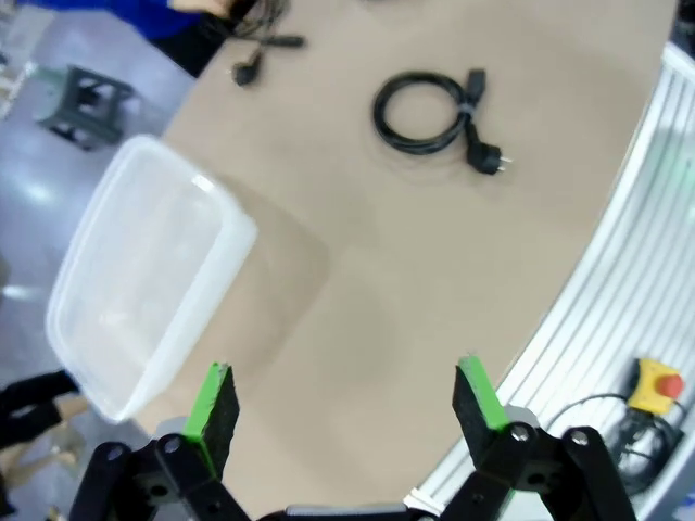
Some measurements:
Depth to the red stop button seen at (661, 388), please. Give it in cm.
Relative to the camera, the red stop button seen at (661, 388) sits at a depth of 44.0 cm.
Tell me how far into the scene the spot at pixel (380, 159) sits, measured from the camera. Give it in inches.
The spot at pixel (380, 159) lies at roughly 18.9 in from the camera.
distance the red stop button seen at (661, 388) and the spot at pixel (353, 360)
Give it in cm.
Taking depth into account, the red stop button seen at (661, 388) and the spot at pixel (353, 360) are 47.9 cm apart.
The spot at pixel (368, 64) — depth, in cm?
The z-distance from the camera to the spot at pixel (368, 64) is 48.7 cm.
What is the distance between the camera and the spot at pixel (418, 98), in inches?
The spot at pixel (418, 98) appears at a camera distance of 18.5 in.
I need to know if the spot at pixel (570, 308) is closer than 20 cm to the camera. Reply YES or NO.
NO
